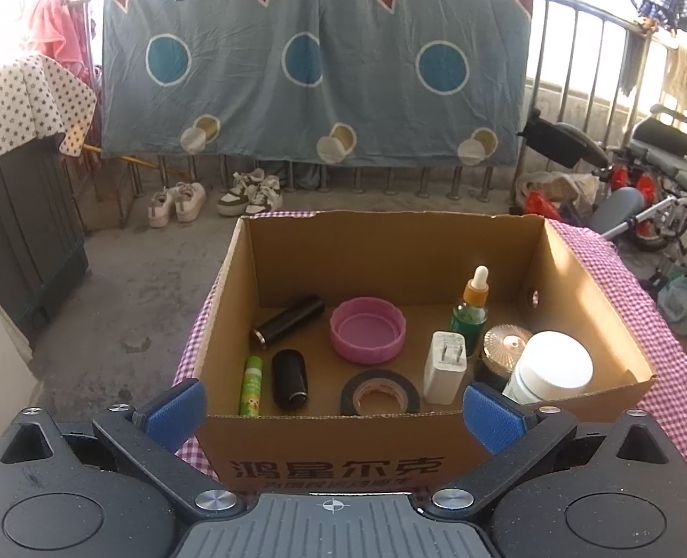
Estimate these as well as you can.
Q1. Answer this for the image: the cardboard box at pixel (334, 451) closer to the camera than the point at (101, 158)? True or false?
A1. True.

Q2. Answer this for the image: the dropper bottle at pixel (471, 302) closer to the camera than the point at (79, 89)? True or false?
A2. True.

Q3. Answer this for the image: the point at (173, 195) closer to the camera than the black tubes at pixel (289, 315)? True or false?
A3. False.

